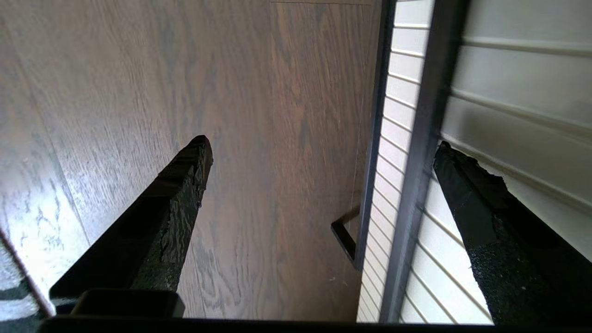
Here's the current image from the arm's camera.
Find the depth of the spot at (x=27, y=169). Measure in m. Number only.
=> 0.346
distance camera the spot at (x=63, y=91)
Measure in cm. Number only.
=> 32.2
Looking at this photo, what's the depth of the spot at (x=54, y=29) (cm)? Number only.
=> 29.8
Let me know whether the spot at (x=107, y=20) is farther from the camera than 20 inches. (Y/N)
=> N
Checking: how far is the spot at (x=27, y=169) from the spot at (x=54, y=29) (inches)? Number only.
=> 6.5
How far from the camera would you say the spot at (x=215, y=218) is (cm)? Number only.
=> 44.3
